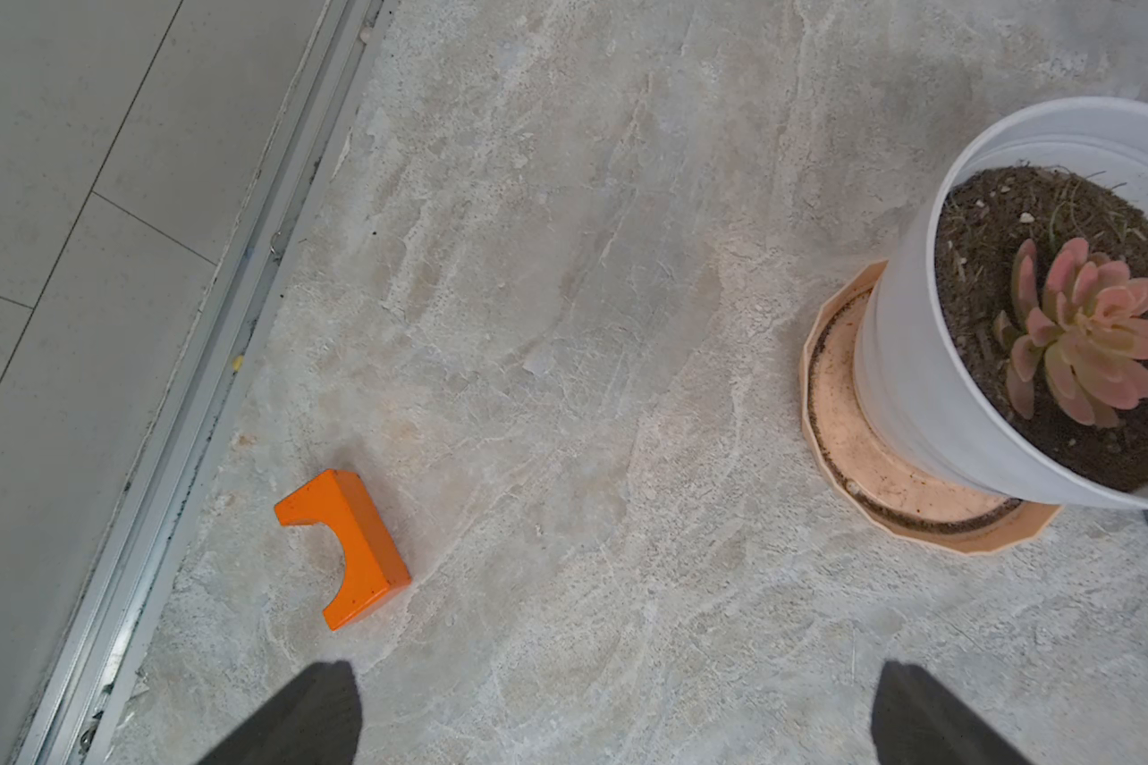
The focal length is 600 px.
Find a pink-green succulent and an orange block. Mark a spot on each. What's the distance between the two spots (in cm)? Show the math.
Pink-green succulent: pixel (1084, 331), depth ≈ 20.6 cm
Orange block: pixel (333, 502), depth ≈ 26.6 cm
Difference in the image plane ≈ 29.5 cm
Depth difference = 26.6 - 20.6 = 6.0 cm
Distance = √(difference in the image plane² + depth difference²) = √(29.5² + 6.0²) = 30.1 cm
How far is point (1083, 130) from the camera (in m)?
0.220
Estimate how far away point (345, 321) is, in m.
0.320
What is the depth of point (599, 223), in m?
0.331
